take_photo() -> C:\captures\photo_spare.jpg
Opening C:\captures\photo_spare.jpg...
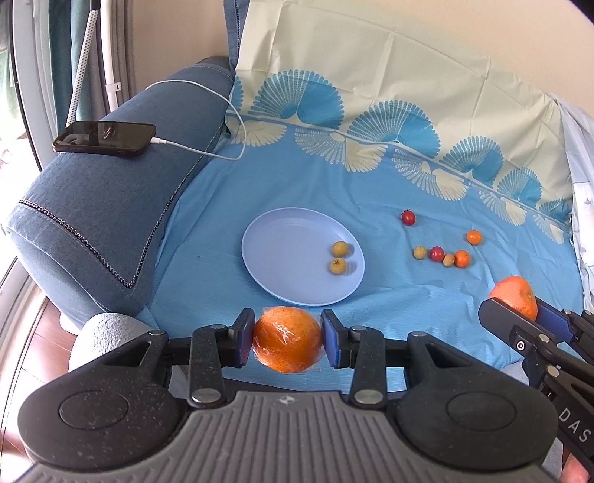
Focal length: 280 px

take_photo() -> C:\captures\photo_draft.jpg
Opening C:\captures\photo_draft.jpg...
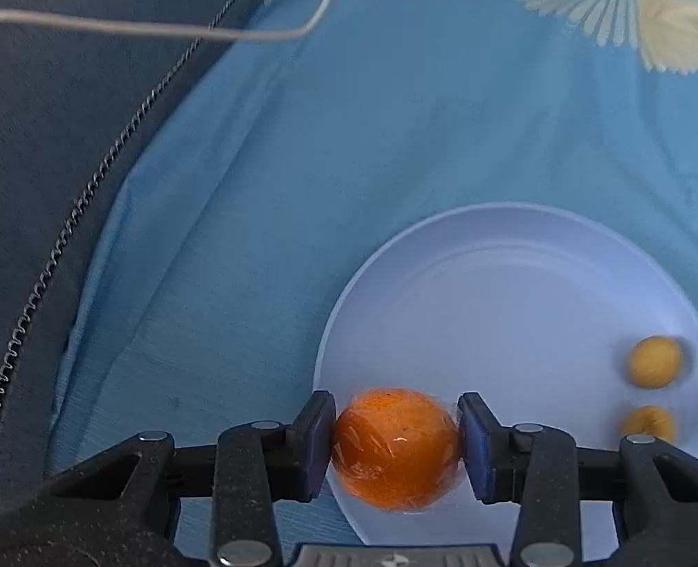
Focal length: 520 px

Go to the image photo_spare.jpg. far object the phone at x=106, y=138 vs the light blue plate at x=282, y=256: The light blue plate.
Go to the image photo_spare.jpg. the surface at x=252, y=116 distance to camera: 0.689 meters.
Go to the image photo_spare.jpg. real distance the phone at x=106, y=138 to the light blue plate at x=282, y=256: 0.327 meters.
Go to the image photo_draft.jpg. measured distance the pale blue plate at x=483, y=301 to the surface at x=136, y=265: 0.181 meters.
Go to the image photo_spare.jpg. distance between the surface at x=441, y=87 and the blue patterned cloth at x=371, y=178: 0.372 meters.
